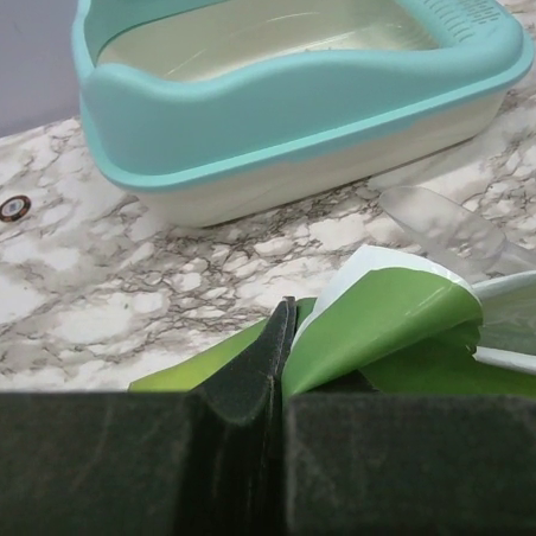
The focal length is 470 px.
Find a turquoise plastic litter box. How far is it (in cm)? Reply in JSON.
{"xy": [246, 90], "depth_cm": 38.2}
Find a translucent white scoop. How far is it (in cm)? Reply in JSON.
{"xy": [464, 242], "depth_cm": 45.0}
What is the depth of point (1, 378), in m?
0.424
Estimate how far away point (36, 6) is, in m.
0.543
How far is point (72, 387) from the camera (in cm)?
41.2
